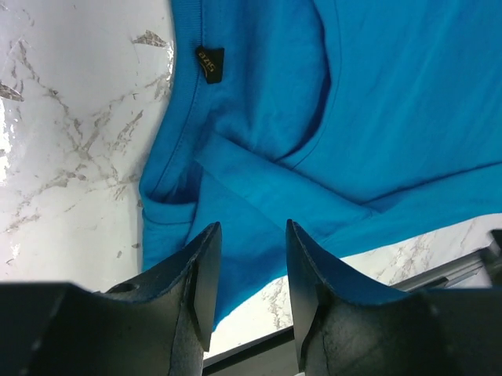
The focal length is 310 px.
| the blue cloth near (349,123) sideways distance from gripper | Right by 72 mm |
